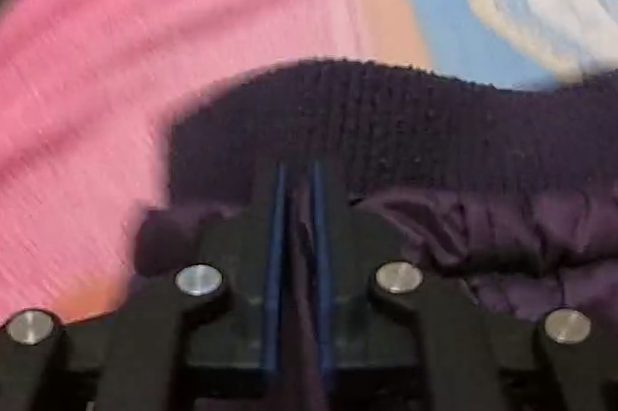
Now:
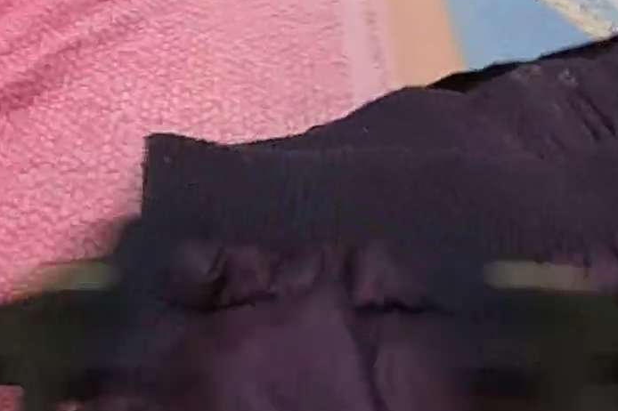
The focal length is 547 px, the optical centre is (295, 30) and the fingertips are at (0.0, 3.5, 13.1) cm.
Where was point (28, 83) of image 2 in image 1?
[63, 133]
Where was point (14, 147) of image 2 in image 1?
[53, 187]
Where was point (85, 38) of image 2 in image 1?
[113, 95]
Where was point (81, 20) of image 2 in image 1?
[109, 79]
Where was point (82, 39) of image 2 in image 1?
[111, 96]
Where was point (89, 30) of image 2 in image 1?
[117, 88]
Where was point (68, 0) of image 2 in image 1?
[95, 62]
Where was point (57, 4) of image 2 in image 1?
[86, 66]
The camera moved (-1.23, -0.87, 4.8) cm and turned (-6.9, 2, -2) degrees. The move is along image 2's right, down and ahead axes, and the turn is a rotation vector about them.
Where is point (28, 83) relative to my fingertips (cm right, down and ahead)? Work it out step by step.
In image 1: (63, 133)
Lens distortion: too large to triangulate
Depth ≈ 29.3 cm
Right of the camera ≈ -15.7 cm
Down from the camera ≈ 3.1 cm
Offset = (right, down, depth) - fingertips = (-15.7, 3.1, 29.3) - (0.0, 3.5, 13.1) = (-15.7, -0.4, 16.2) cm
Between the fingers? no
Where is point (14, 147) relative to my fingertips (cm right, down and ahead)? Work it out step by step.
In image 1: (53, 187)
Lens distortion: too large to triangulate
Depth ≈ 26.2 cm
Right of the camera ≈ -15.1 cm
Down from the camera ≈ 6.3 cm
Offset = (right, down, depth) - fingertips = (-15.1, 6.3, 26.2) - (0.0, 3.5, 13.1) = (-15.1, 2.8, 13.1) cm
Between the fingers? no
